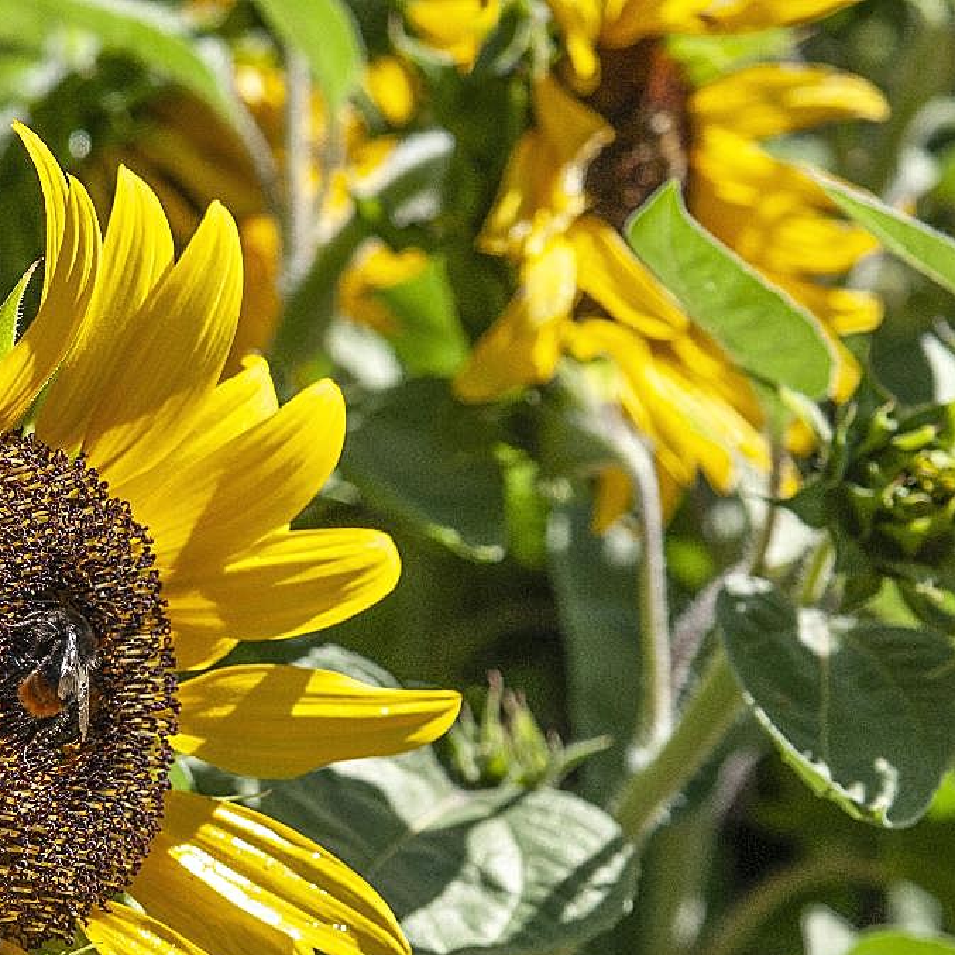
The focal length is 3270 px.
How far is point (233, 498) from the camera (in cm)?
45.4
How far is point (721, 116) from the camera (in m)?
0.600
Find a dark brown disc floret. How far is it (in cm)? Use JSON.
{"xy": [30, 690], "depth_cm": 42.5}
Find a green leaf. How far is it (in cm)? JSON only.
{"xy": [469, 856], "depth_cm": 49.5}
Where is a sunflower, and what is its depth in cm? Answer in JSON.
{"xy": [69, 689], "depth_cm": 42.7}
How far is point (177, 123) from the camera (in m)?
0.654
